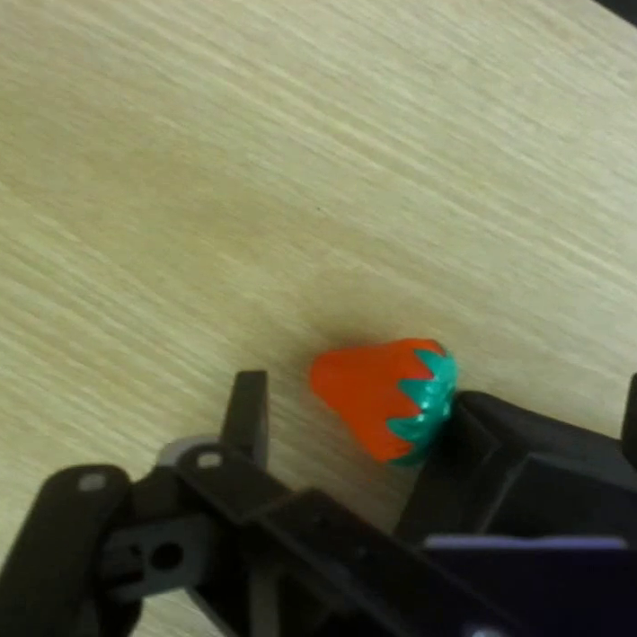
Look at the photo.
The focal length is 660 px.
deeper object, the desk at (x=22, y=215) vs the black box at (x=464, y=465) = the desk
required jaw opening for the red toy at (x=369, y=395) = 4.0 cm
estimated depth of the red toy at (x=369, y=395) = 21.3 cm
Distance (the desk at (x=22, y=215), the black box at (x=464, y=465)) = 17.6 cm
